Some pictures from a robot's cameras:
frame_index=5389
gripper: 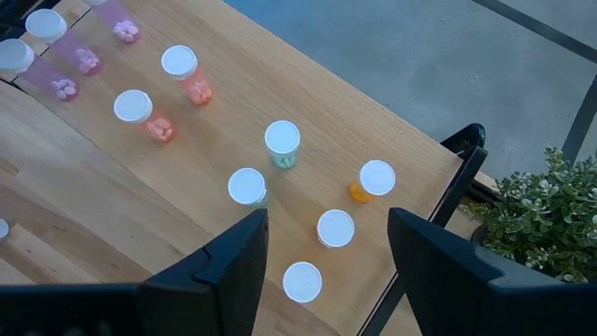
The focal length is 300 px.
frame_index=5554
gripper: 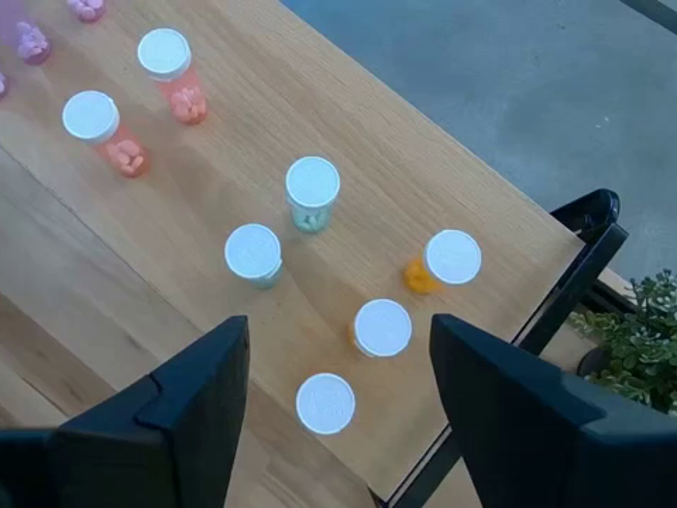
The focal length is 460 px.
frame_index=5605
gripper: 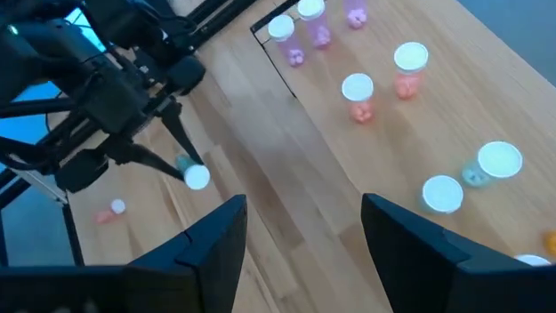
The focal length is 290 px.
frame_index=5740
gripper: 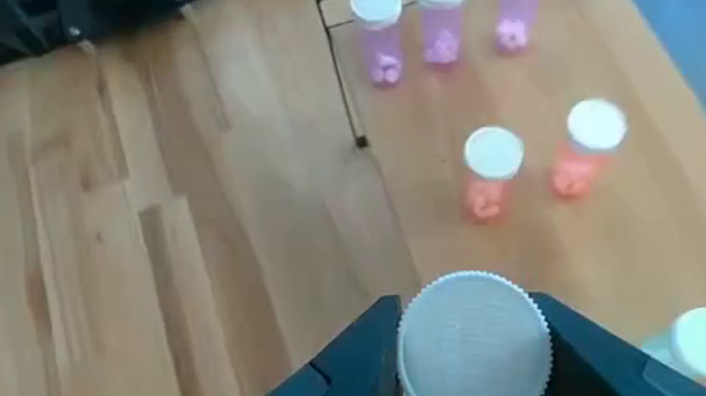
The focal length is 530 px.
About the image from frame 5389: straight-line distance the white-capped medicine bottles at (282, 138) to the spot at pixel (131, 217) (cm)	29.6
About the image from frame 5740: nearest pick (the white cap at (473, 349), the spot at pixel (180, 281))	white cap at (473, 349)
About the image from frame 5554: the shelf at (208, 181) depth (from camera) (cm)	27.9
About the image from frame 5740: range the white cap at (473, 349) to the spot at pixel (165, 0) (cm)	56.3
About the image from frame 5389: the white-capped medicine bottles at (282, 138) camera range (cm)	22.5
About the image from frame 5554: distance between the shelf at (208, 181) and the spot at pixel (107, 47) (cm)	11.5
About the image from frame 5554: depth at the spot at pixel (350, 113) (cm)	29.5
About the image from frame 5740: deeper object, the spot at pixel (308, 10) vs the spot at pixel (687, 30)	spot at pixel (687, 30)
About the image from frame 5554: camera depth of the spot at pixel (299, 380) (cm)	26.4
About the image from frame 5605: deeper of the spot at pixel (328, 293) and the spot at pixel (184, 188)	spot at pixel (184, 188)
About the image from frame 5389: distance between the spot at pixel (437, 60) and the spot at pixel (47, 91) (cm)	153.8
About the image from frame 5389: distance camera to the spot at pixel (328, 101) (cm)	29.8
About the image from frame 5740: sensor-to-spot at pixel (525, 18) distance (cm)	30.5
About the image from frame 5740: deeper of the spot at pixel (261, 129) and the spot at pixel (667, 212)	spot at pixel (261, 129)
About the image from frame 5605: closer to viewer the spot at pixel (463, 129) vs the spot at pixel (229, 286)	spot at pixel (229, 286)
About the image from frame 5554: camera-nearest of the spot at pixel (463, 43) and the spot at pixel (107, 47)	spot at pixel (107, 47)
